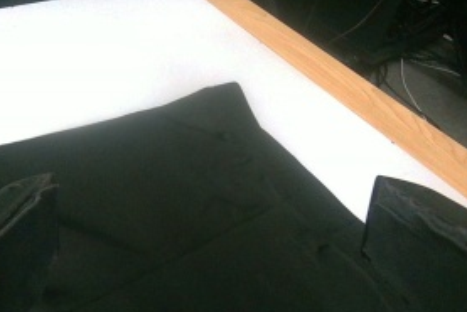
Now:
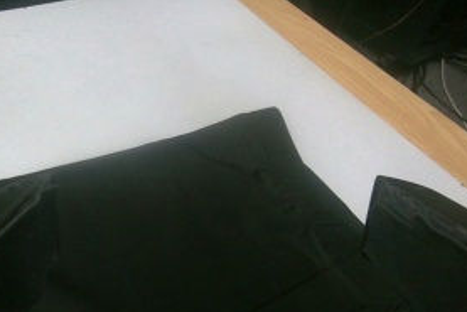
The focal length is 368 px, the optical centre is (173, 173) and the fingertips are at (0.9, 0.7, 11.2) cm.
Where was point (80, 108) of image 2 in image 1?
[66, 87]
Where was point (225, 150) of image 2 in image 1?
[194, 117]
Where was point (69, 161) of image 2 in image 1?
[60, 129]
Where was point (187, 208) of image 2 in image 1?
[163, 162]
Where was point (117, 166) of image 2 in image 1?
[102, 132]
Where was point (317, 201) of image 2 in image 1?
[272, 155]
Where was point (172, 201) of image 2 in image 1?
[150, 157]
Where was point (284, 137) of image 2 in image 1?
[243, 106]
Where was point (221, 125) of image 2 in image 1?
[190, 97]
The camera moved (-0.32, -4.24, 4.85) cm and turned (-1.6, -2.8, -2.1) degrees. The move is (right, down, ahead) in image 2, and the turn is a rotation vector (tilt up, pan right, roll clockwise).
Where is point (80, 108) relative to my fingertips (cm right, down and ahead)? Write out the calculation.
In image 1: (66, 87)
Lens distortion: small
Corrected for the turn = (66, 87) rotated by (1.6, 2.8, 2.1) degrees = (88, 74)
Parallax in y = 74 - 108 = -34 px
Pixels from centre = 74 - 173 = -99 px
Depth = (focal length × move down - pixels from centre × move ahead) / parallax = (368 × (-4.24) - (-99) × 4.85) / (-34) = (-1560.32 - (-480.15)) / (-34) = -1080.17 / (-34) = 31.8 cm
Right of the camera = (x - centre x) × depth / focal length = (80 - 173) × 31.8 / 368 = -8.0 cm
Down from the camera = (y - centre y) × depth / focal length = (108 - 173) × 31.8 / 368 = -5.6 cm
Offset = (right, down, depth) - fingertips = (-8.0, -5.6, 31.8) - (0.9, 0.7, 11.2) = (-8.9, -6.3, 20.6) cm
Between the fingers? no
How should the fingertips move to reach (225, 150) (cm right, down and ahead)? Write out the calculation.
In image 1: (194, 117)
Lens distortion: small
Corrected for the turn = (194, 117) rotated by (1.6, 2.8, 2.1) degrees = (214, 107)
Parallax in y = 107 - 150 = -43 px
Pixels from centre = 107 - 173 = -66 px
Depth = (focal length × move down - pixels from centre × move ahead) / parallax = (368 × (-4.24) - (-66) × 4.85) / (-43) = (-1560.32 - (-320.1)) / (-43) = -1240.22 / (-43) = 28.8 cm
Right of the camera = (x - centre x) × depth / focal length = (225 - 173) × 28.8 / 368 = 4.1 cm
Down from the camera = (y - centre y) × depth / focal length = (150 - 173) × 28.8 / 368 = -1.8 cm
Offset = (right, down, depth) - fingertips = (4.1, -1.8, 28.8) - (0.9, 0.7, 11.2) = (3.2, -2.5, 17.6) cm
Between the fingers? no
